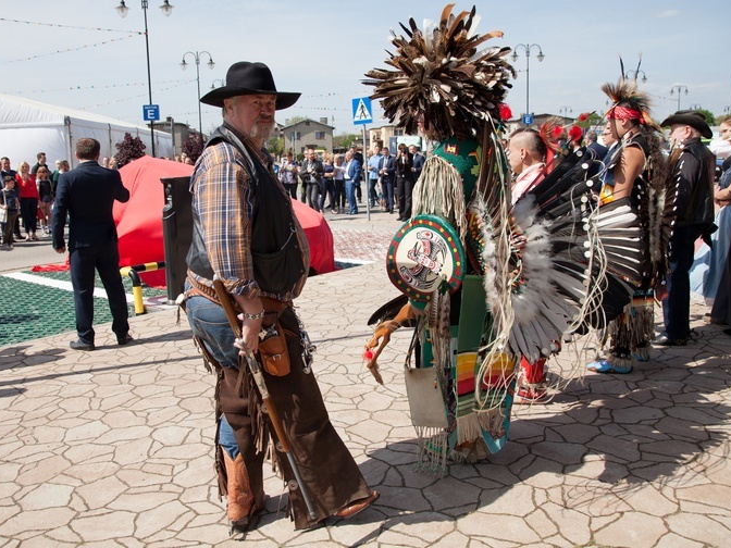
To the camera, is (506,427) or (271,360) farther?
(506,427)

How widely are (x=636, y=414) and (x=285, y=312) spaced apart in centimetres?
254

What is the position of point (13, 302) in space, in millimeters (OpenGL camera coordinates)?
(-4504, -369, -7796)

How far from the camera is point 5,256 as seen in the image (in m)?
11.8

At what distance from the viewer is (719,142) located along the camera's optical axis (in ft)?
54.3

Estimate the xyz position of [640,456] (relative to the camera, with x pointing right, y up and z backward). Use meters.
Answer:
(1.52, -1.01, -3.39)

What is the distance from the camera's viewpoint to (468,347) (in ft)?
9.83

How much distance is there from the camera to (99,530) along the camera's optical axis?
2835 mm

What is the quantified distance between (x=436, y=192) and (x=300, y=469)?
1385mm

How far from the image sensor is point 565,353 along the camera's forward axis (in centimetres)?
522

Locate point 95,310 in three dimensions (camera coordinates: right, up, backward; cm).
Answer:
(-329, -44, -741)

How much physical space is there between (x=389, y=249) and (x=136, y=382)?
2.89 metres

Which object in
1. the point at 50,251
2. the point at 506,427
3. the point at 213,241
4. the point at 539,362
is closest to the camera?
the point at 213,241

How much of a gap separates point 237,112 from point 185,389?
267 centimetres

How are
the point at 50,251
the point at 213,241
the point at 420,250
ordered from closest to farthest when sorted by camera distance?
the point at 213,241 → the point at 420,250 → the point at 50,251

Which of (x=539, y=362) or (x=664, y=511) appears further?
(x=539, y=362)

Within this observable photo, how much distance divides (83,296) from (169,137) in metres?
28.5

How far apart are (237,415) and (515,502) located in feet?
4.59

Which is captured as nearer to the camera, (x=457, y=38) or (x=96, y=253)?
(x=457, y=38)

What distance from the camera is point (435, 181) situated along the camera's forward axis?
2.84 metres

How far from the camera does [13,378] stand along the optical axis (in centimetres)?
490

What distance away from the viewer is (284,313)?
2.70 m

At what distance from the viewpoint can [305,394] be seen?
105 inches
